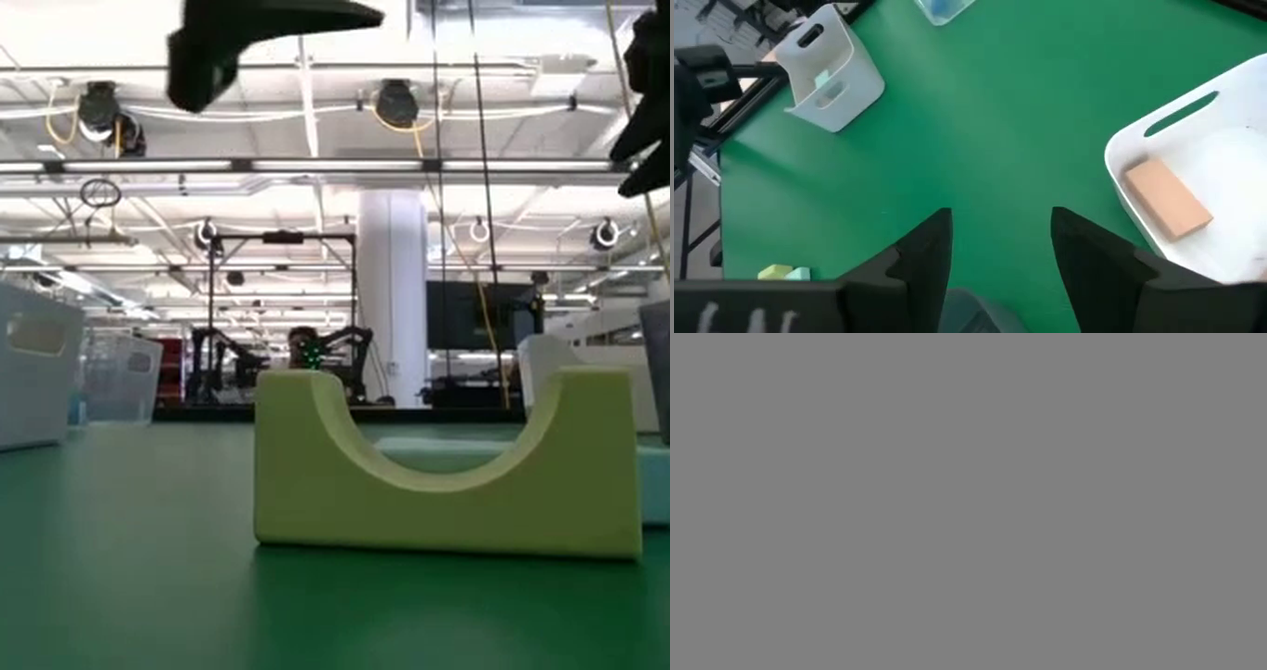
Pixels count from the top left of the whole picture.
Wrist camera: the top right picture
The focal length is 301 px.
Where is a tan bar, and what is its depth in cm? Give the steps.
Pixel: (1167, 198)
Opposite edges: (1149, 211), (1184, 184)
Size in pixels = sqrt((1184 - 1149)^2 + (211 - 184)^2) = 44 px
Real size: about 3.3 cm
Depth = focal length * real size / size in pixels = 301 * 3.3 / 44 = 22.6 cm
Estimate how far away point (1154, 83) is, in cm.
29.7
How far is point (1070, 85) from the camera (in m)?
0.336
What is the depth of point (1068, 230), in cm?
8.9
